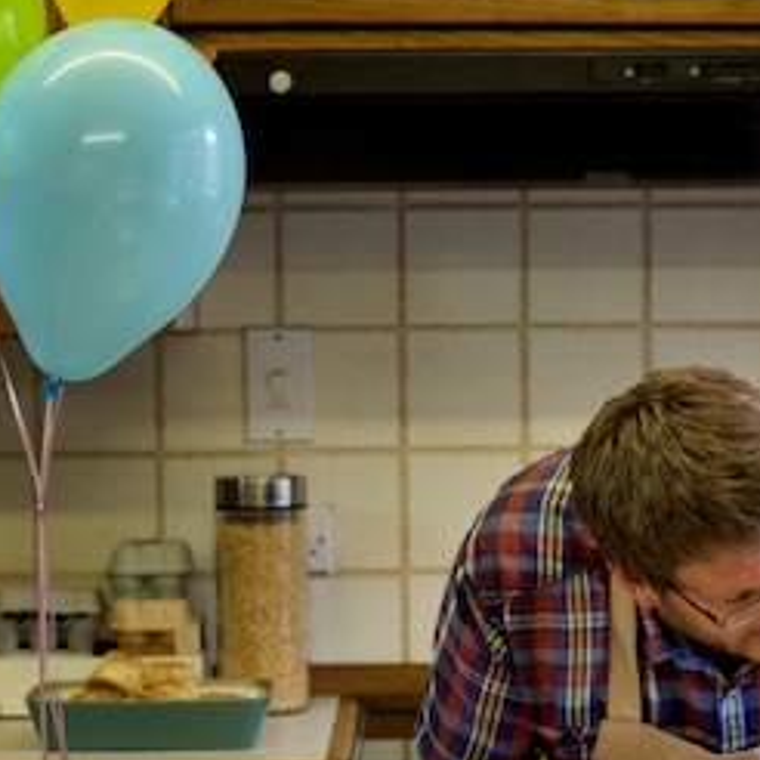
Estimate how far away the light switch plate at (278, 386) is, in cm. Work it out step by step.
Edge pixels: (278, 328), (278, 444)
Real size: about 16.9 cm
Apparent size = 444 - 328 = 116 px
Focal length: about 2580 px
Distance = focal length * real size / apparent size = 2580 * 16.9 / 116 = 375.9 cm
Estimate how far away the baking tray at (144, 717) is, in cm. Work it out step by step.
Edge pixels: (46, 719), (265, 719)
Real size: about 27.4 cm
Apparent size = 265 - 46 = 219 px
Distance = focal length * real size / apparent size = 2580 * 27.4 / 219 = 322.8 cm
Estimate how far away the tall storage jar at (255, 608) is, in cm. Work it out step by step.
Edge pixels: (272, 473), (275, 711)
Real size: about 32.5 cm
Apparent size = sqrt((275 - 272)^2 + (711 - 473)^2) = 238 px
Distance = focal length * real size / apparent size = 2580 * 32.5 / 238 = 352.3 cm
